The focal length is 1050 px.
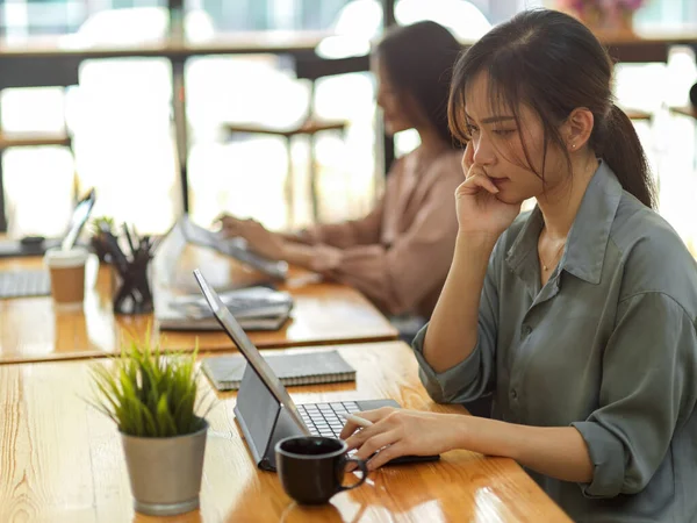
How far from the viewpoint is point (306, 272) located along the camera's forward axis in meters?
2.62

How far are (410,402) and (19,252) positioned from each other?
61.9 inches

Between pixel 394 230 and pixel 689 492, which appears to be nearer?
pixel 689 492

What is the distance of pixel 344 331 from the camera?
2.02 metres

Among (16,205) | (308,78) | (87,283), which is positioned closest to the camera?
(87,283)

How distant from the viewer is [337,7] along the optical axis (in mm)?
7012

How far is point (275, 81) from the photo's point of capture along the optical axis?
23.2 feet

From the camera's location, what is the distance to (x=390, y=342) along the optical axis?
6.46ft

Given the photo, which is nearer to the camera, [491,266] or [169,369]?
[169,369]

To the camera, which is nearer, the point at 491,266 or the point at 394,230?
the point at 491,266

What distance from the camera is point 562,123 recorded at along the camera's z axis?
1.44 m

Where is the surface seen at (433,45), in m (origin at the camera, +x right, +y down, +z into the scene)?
(0.21, -0.54, 2.63)

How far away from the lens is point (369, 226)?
3031 mm

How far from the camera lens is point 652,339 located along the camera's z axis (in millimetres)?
1337

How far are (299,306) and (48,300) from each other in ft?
1.85

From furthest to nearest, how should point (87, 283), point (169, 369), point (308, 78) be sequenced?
point (308, 78)
point (87, 283)
point (169, 369)

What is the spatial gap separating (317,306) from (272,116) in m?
4.93

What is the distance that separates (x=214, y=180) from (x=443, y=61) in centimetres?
395

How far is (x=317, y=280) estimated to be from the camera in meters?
2.54

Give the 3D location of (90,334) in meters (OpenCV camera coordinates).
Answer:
(-0.50, 0.14, 2.02)

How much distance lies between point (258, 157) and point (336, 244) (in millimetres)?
3988

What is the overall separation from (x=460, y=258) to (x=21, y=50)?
439 centimetres

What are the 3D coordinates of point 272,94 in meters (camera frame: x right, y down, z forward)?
(-0.52, -1.13, 7.14)
